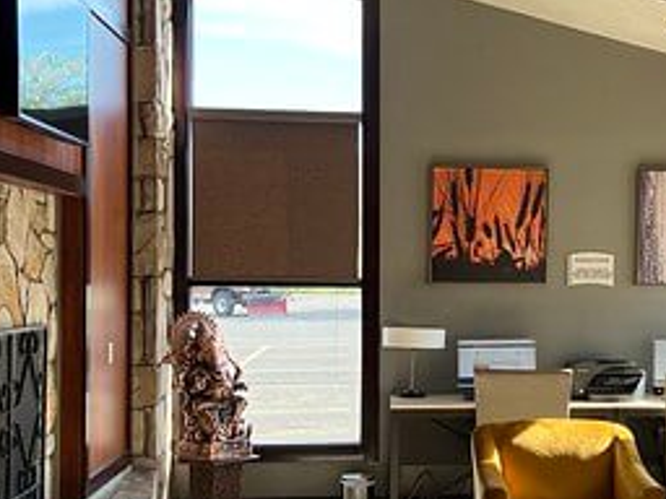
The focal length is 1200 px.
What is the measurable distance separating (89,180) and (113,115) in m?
0.70

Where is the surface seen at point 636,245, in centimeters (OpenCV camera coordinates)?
(192, -3, 746)

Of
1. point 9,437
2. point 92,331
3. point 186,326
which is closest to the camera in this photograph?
point 9,437

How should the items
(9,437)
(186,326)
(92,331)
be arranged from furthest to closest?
(186,326) > (92,331) > (9,437)

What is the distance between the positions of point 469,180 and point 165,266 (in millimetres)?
1905

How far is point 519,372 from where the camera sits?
20.9ft

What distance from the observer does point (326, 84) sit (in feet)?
24.9

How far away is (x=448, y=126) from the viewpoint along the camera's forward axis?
7.51m

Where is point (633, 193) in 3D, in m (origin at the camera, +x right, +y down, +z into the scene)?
(1.91, -0.36, 7.50)

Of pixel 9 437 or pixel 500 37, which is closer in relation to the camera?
pixel 9 437

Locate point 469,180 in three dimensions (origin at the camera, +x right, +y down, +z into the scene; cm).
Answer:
(85, -43, 746)

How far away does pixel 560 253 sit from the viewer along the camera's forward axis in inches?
294

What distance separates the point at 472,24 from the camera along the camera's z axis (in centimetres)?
751

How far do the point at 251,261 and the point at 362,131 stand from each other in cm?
106

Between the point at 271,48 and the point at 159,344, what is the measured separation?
77.7 inches

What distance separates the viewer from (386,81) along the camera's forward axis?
7.52m

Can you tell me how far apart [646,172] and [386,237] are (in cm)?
170

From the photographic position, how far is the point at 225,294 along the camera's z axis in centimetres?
758

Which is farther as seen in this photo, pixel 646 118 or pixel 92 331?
pixel 646 118

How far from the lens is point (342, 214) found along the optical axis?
7.53 meters

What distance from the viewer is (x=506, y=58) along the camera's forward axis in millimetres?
7504

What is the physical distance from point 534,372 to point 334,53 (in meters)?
2.49

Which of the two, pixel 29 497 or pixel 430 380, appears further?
pixel 430 380
